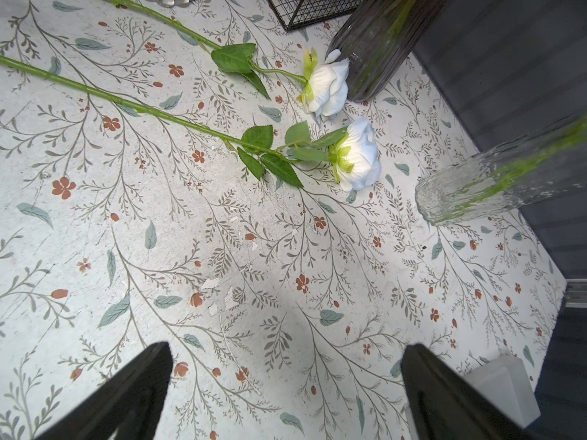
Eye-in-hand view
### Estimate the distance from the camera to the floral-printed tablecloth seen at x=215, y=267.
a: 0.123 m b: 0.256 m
b

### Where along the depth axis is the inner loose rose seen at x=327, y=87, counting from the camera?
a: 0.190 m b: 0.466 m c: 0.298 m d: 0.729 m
c

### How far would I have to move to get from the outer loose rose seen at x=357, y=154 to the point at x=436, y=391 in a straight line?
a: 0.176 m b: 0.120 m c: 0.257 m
c

